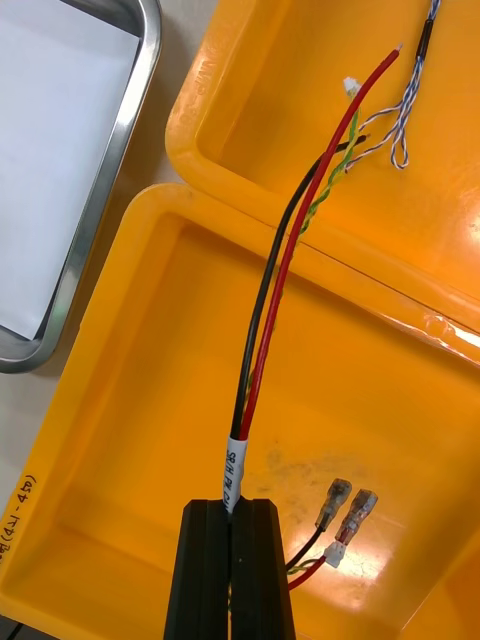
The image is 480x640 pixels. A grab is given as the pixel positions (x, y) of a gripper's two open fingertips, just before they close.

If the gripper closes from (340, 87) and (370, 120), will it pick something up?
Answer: Yes

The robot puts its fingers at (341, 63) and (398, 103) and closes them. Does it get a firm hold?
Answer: Yes

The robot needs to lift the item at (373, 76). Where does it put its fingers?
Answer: [[343, 71], [385, 107]]

